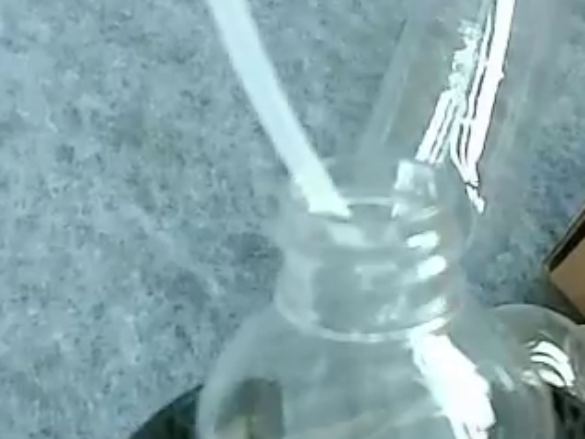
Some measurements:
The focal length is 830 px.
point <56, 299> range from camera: 19.9 cm
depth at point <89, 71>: 22.8 cm
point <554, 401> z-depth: 10.8 cm
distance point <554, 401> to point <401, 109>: 13.4 cm
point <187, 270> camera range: 20.5 cm
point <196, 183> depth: 21.6 cm
